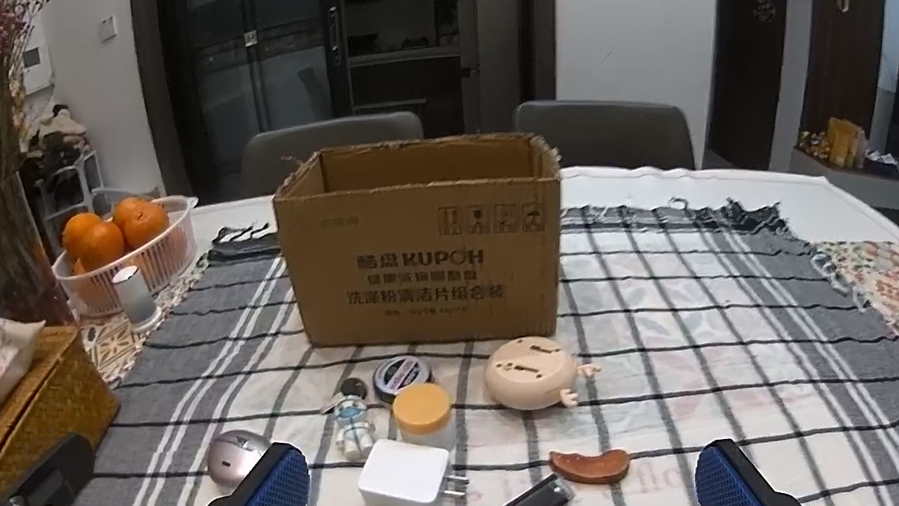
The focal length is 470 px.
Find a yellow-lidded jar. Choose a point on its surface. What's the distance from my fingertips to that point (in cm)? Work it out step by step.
Where the fingertips would meet: pixel (504, 439), depth ≈ 12.9 cm
Yellow-lidded jar: pixel (423, 409), depth ≈ 30.6 cm
Ahead = object depth - fingertip depth = 30.6 - 12.9 = 17.7 cm
Right of the fingertips ≈ -5.2 cm
Down from the fingertips ≈ 3.0 cm
Total distance = √(ahead² + right² + down²) = √(17.7² + (-5.2)² + 3.0²) = 18.7 cm
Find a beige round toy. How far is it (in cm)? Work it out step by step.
Position in the image: (529, 375)
Opposite edges: (493, 353), (576, 401)
Size in pixels = √((576 - 493)² + (401 - 353)²) = 96 px
Physical size ≈ 7.4 cm
Depth = focal length × physical size / size in pixels = 470 × 7.4 / 96 = 36.2 cm
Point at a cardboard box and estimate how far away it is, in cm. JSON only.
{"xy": [423, 241], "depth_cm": 35.4}
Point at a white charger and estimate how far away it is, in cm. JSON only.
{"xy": [406, 478], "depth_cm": 27.8}
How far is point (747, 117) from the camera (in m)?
2.871
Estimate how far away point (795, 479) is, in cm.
27.7
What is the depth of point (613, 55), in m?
1.402
